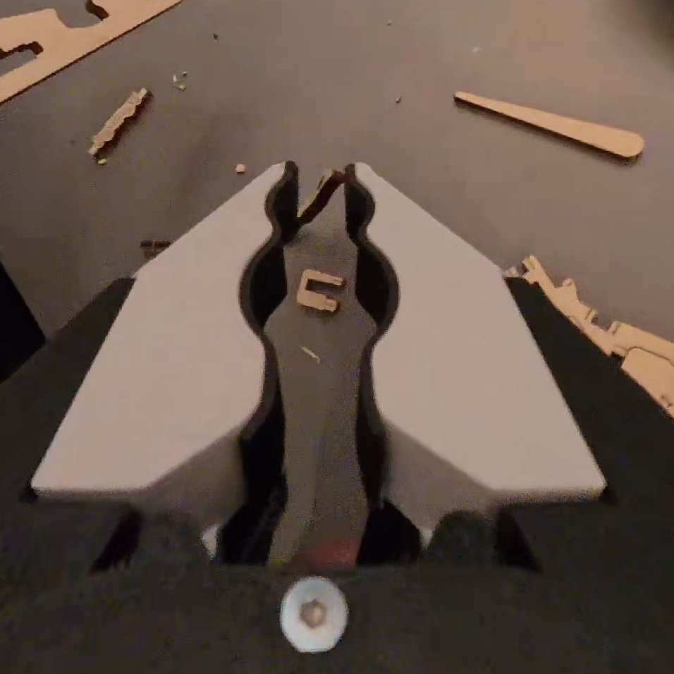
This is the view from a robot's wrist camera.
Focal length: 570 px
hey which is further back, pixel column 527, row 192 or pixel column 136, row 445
pixel column 527, row 192
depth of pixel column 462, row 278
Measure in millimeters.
95
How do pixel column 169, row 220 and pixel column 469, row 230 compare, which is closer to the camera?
pixel column 469, row 230
